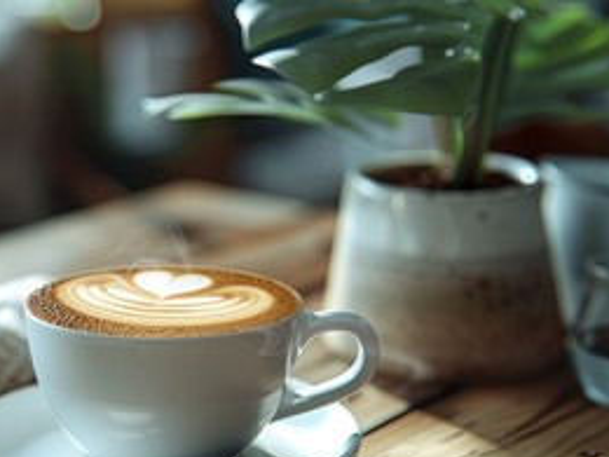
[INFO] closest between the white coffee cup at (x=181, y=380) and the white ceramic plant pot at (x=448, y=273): white coffee cup
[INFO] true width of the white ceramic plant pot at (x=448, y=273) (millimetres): 129
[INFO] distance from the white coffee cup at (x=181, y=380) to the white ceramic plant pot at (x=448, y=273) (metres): 0.217
